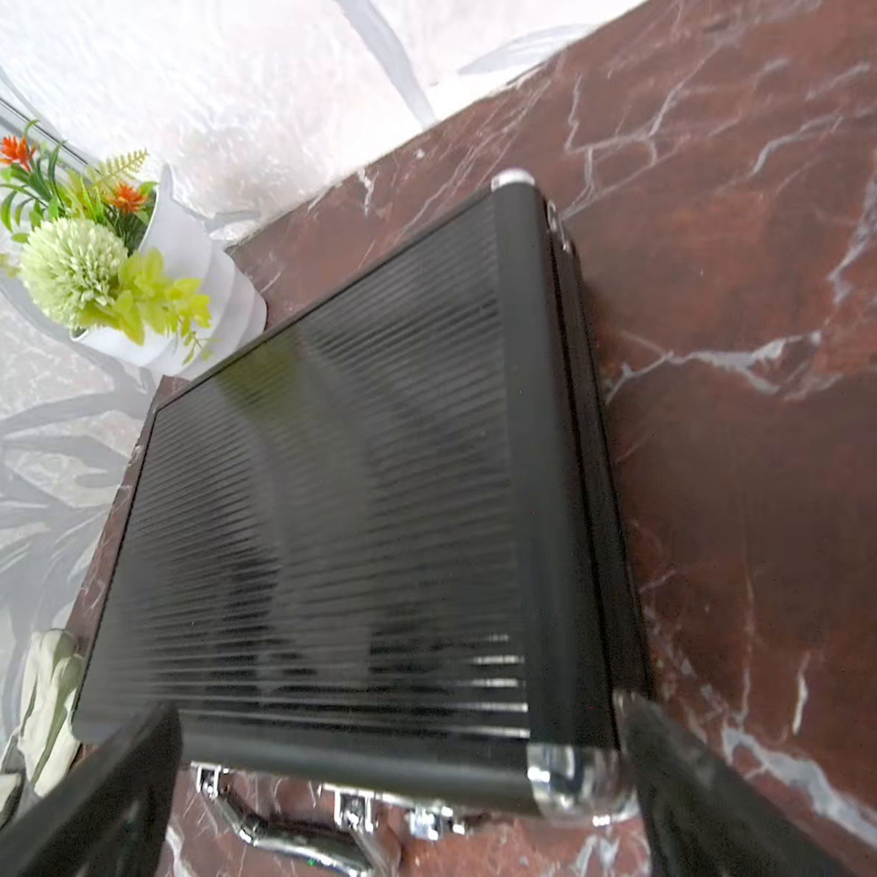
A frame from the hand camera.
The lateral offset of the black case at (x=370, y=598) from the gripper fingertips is one centimetre left.
